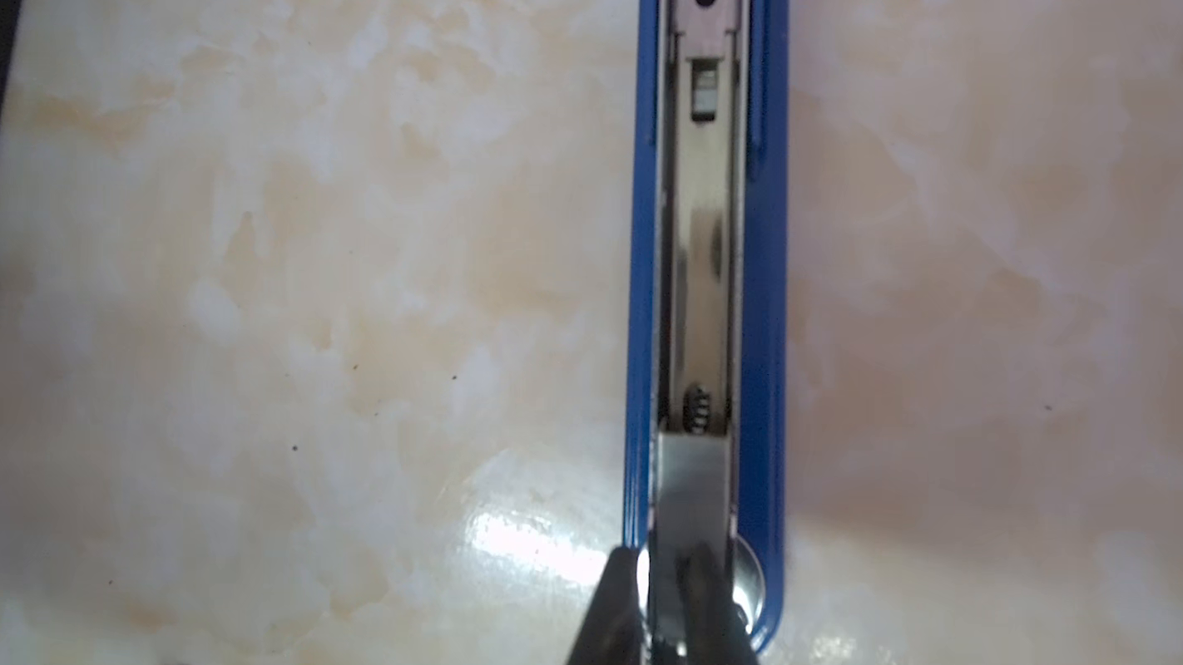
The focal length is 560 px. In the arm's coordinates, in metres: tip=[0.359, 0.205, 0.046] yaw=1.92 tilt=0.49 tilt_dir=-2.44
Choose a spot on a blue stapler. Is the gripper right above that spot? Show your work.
Blue stapler: at (703, 470)
Going straight down, the gripper lands at: (652, 574)
Error right in the picture ≈ 0.009 m
Error up in the picture ≈ 0.016 m
Picture right, in the arm's axes = (cos(yaw), sin(yaw)) = (cos(1.92), sin(1.92)) = (-0.342, 0.940)
Picture up, in the arm's axes = (-sin(yaw), cos(yaw)) = (-0.940, -0.342)
Move = error right * picture right + error up * picture up = 0.009 * (-0.342, 0.940) + 0.016 * (-0.940, -0.342) = (-0.018, 0.003) m
Target = tip + move = (0.359, 0.205) + (-0.018, 0.003) = (0.341, 0.208) m
Length of the move = sqrt((-0.018)^2 + 0.003^2) = 0.018 m
Lined up (within 0.02 m)? 0.018 < 0.02, so yes
